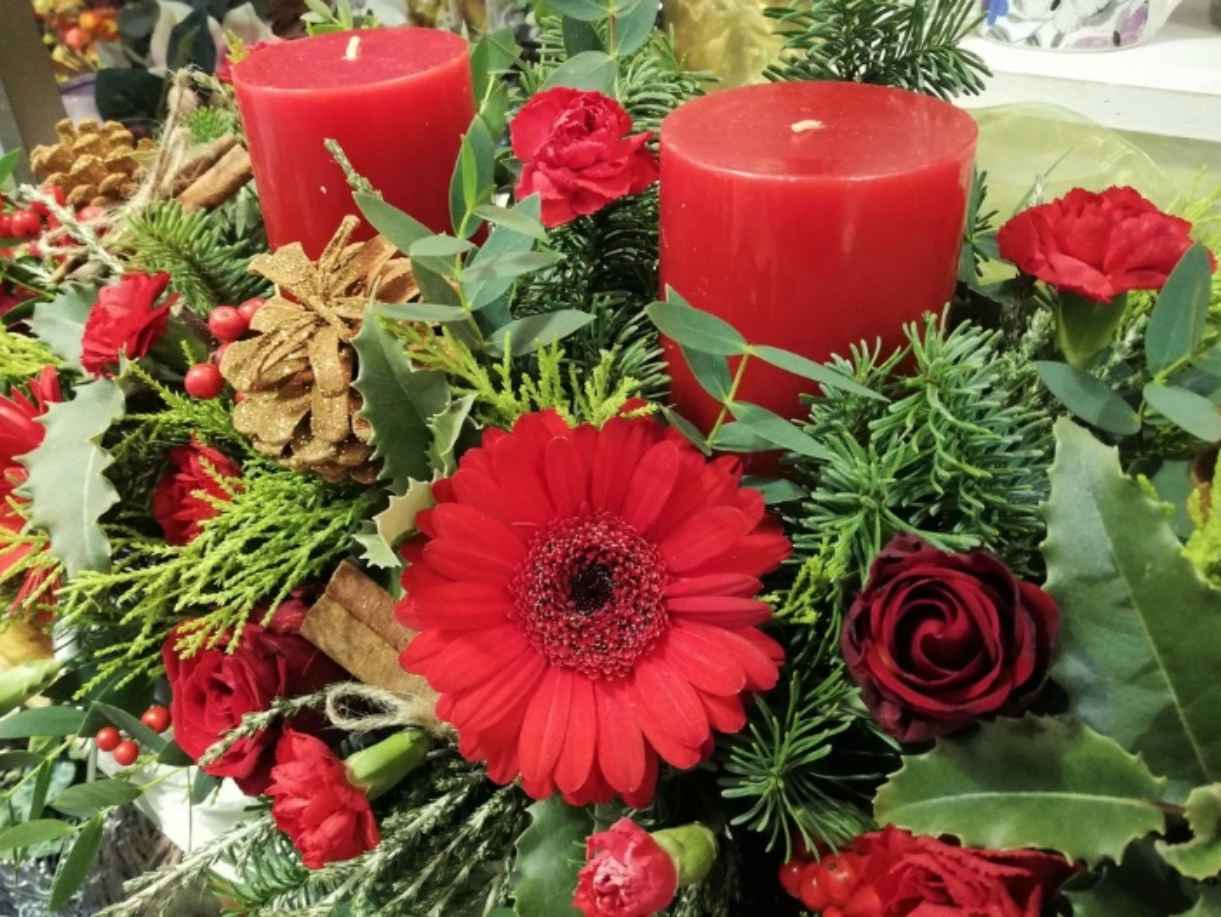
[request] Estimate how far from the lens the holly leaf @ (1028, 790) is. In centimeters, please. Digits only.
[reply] 34.2
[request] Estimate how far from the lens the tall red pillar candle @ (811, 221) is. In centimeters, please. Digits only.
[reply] 37.8
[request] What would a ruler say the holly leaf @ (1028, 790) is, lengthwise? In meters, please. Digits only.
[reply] 0.065
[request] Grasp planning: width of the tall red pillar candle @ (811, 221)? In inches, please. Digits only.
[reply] 3.3
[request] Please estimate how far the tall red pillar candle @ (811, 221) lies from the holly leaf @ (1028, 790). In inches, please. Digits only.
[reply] 5.9
